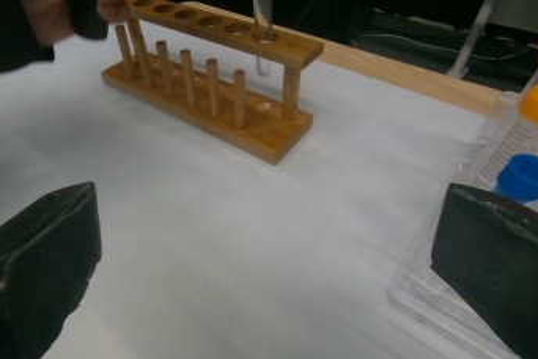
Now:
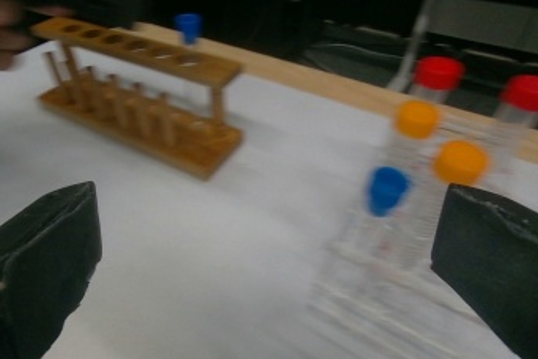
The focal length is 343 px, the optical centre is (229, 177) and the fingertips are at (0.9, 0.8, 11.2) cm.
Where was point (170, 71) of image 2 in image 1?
[245, 48]
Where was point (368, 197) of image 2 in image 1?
[497, 188]
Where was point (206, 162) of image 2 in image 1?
[276, 145]
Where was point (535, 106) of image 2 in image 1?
out of view
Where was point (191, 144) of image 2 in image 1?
[259, 125]
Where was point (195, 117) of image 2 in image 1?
[264, 98]
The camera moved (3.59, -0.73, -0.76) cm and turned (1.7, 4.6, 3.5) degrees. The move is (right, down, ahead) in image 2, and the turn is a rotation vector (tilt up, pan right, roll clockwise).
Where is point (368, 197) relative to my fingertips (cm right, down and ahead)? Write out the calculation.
Same point in image 1: (497, 188)
Lens distortion: small
Corrected for the turn = (497, 188) rotated by (-1.7, -4.6, -3.5) degrees = (456, 183)
Disparity in x = 456 - 368 = 88 px
Pixels from centre = 456 - 229 = 227 px
Depth = (focal length * move right - pixels from centre * move ahead) / disparity = (343 * 3.59 - 227 * (-0.76)) / 88 = (1231.37 - (-172.52)) / 88 = 1403.89 / 88 = 16.0 cm
Right of the camera = (x - centre x) * depth / focal length = (368 - 229) * 16.0 / 343 = 6.5 cm
Down from the camera = (y - centre y) * depth / focal length = (197 - 177) * 16.0 / 343 = 0.9 cm
Offset = (right, down, depth) - fingertips = (6.5, 0.9, 16.0) - (0.9, 0.8, 11.2) = (5.6, 0.1, 4.8) cm
Between the fingers? no
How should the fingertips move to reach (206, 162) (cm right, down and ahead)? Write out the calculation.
Same point in image 1: (276, 145)
Lens distortion: small
Corrected for the turn = (276, 145) rotated by (-1.7, -4.6, -3.5) degrees = (246, 153)
Disparity in x = 246 - 206 = 40 px
Pixels from centre = 246 - 229 = 17 px
Depth = (focal length * move right - pixels from centre * move ahead) / disparity = (343 * 3.59 - 17 * (-0.76)) / 40 = (1231.37 - (-12.92)) / 40 = 1244.29 / 40 = 31.1 cm
Right of the camera = (x - centre x) * depth / focal length = (206 - 229) * 31.1 / 343 = -2.1 cm
Down from the camera = (y - centre y) * depth / focal length = (162 - 177) * 31.1 / 343 = -1.4 cm
Offset = (right, down, depth) - fingertips = (-2.1, -1.4, 31.1) - (0.9, 0.8, 11.2) = (-3.0, -2.2, 19.9) cm
Between the fingers? no
